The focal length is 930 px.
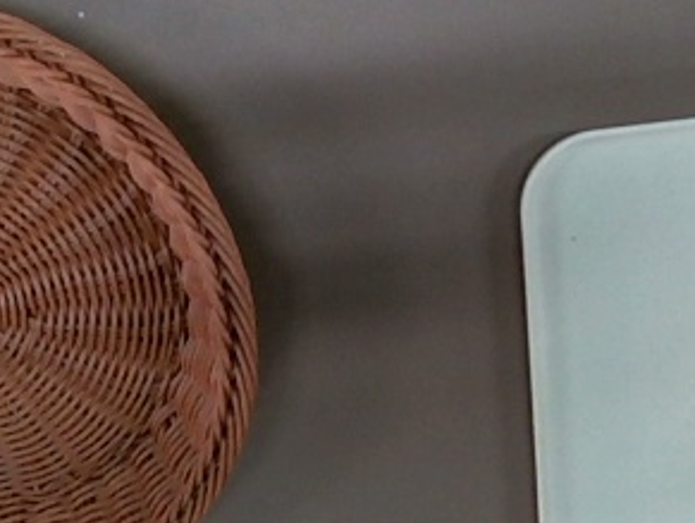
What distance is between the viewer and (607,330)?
446mm

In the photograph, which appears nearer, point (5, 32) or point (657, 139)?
point (5, 32)

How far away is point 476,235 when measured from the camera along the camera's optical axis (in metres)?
0.432

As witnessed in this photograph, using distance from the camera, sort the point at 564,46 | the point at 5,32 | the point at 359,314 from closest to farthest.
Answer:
the point at 5,32, the point at 564,46, the point at 359,314

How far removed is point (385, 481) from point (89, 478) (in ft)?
0.488

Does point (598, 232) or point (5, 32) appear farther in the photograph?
point (598, 232)

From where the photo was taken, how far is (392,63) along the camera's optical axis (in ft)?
1.335

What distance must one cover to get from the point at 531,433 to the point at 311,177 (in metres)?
0.168

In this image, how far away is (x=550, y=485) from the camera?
18.56 inches

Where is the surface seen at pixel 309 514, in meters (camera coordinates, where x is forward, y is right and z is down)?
(0.477, -0.020, 0.130)

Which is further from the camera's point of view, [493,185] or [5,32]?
[493,185]

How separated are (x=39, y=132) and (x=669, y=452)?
0.337 meters

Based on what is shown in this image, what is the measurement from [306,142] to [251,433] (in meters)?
0.150

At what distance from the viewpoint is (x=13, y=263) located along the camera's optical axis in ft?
1.350

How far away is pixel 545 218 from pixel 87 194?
0.678ft

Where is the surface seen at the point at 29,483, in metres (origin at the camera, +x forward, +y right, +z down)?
(0.455, -0.160, 0.112)

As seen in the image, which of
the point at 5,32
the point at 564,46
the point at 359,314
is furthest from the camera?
the point at 359,314

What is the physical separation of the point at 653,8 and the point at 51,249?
0.283 metres

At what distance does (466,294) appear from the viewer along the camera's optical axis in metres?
0.441

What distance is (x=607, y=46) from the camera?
407 millimetres

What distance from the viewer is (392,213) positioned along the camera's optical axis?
42.8 centimetres

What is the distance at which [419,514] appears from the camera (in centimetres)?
47.8

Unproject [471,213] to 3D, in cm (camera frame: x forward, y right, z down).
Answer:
(42.9, 5.6, -2.2)
